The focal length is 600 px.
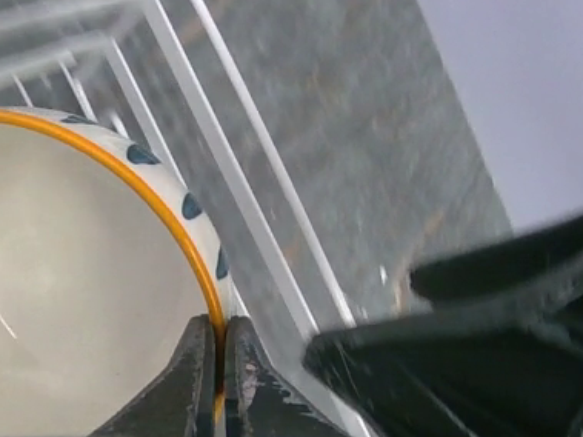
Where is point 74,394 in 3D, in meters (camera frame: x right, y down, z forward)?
(-0.065, 0.052, 0.171)

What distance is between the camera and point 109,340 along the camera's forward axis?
168 millimetres

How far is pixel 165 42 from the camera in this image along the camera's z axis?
408 mm

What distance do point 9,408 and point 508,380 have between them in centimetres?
13.9

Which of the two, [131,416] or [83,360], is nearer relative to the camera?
[131,416]

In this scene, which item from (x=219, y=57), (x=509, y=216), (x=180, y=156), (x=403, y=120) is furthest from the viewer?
(x=509, y=216)

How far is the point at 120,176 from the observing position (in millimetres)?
131

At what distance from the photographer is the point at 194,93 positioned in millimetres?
415

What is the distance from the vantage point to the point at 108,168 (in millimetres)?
131

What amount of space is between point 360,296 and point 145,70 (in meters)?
0.231

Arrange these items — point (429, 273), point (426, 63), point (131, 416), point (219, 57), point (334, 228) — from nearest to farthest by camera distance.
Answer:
1. point (131, 416)
2. point (429, 273)
3. point (219, 57)
4. point (334, 228)
5. point (426, 63)

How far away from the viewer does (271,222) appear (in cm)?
43.3

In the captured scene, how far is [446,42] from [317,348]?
1.580 feet

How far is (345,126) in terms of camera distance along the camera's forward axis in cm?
49.6

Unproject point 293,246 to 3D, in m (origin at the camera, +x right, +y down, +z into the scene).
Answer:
(0.000, 0.021, 0.441)

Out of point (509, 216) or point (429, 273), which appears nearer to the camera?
point (429, 273)

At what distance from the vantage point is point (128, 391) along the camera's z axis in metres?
0.166

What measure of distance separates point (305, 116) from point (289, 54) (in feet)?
0.163

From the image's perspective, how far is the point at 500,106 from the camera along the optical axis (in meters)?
0.611

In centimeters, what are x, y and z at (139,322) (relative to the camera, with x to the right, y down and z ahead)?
(-4.3, 2.9, 16.3)

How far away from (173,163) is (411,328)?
26.3 centimetres

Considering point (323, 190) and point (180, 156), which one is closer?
point (180, 156)

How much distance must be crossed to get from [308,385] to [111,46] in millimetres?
265
